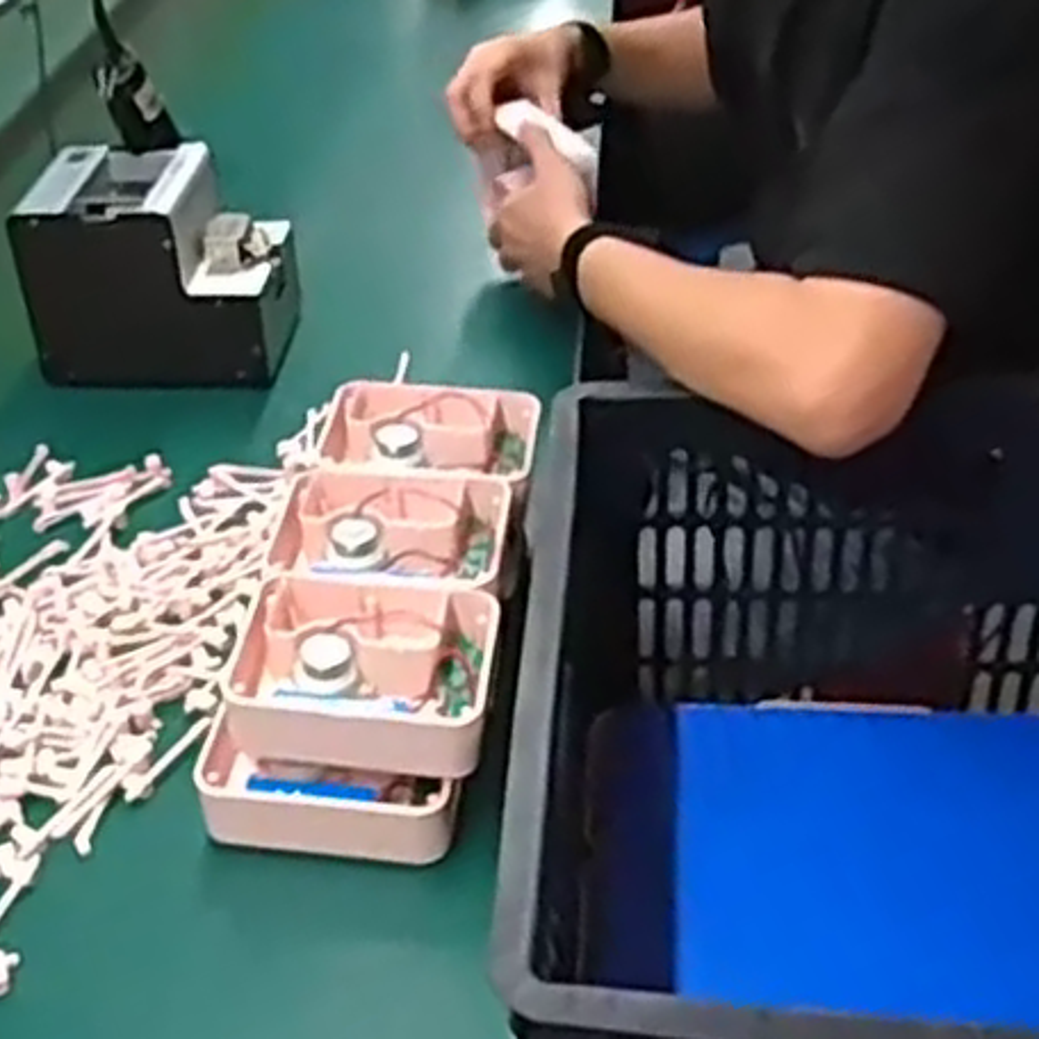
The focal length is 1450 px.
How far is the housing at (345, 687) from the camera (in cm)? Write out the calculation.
Opposite edges: (223, 675), (492, 675)
Physical span ≈ 13.7 cm
Span in the image = 492 - 223 = 269 px
Depth = focal length × physical span / span in the image = 1450 × 13.7 / 269 = 73.8 cm
